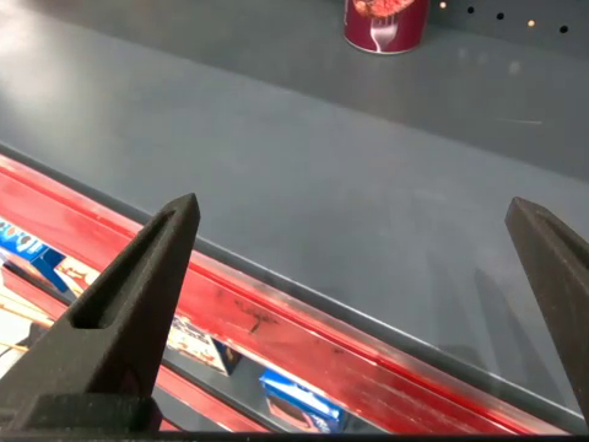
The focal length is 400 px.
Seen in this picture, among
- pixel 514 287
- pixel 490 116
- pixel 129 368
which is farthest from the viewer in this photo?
pixel 490 116

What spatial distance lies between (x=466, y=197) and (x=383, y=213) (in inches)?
2.26

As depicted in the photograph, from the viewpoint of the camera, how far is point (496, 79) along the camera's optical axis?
12.72 inches

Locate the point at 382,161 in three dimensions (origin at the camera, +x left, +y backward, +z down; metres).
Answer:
(-0.060, -0.273, -0.041)

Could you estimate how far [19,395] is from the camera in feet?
0.22

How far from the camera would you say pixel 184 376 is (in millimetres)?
579

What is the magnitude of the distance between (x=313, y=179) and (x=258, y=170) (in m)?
0.04

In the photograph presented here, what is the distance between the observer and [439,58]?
13.48 inches

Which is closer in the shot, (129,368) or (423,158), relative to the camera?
(129,368)

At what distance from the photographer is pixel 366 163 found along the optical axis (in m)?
0.27

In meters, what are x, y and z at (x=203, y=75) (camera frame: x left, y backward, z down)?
(0.074, -0.333, -0.119)

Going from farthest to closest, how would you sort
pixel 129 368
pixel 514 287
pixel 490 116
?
1. pixel 490 116
2. pixel 514 287
3. pixel 129 368

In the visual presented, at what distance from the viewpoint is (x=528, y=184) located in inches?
10.15

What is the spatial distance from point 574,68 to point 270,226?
30.0 centimetres

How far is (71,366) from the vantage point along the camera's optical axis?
0.230 feet

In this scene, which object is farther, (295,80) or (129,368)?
(295,80)

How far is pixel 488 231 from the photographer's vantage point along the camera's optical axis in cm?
23.6

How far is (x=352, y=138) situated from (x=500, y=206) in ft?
0.36

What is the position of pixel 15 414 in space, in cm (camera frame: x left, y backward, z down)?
(4.2, -6.4, 2.9)

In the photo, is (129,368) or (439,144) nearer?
(129,368)

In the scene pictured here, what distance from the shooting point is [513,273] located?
21.5 cm

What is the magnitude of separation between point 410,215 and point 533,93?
0.17m

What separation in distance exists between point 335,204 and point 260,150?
69 millimetres
